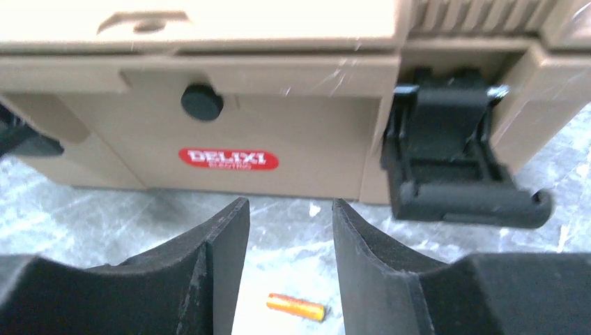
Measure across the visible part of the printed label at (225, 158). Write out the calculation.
Actual span ≈ 7.7 cm
Opposite edges: (180, 157), (278, 161)
Span in pixels = √((278 − 180)² + (161 − 157)²) = 98 px
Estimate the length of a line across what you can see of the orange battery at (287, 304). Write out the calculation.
Actual span ≈ 4.4 cm
Opposite edges: (267, 299), (324, 314)
Span in pixels = √((324 − 267)² + (314 − 299)²) = 59 px
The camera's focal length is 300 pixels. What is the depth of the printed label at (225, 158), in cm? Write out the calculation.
Distance from the camera = focal length × actual span / span in pixels = 300 × 7.7 / 98 = 23.6 cm
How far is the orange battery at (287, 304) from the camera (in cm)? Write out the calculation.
Distance from the camera = focal length × actual span / span in pixels = 300 × 4.4 / 59 = 22.4 cm
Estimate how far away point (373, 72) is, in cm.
12.2
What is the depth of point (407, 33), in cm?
10.9
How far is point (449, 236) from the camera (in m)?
0.251
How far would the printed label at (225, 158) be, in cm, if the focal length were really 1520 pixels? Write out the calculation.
Distance from the camera = focal length × actual span / span in pixels = 1520 × 7.7 / 98 = 119.4 cm
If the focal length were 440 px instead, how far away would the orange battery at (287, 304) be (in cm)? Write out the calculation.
Distance from the camera = focal length × actual span / span in pixels = 440 × 4.4 / 59 = 32.8 cm
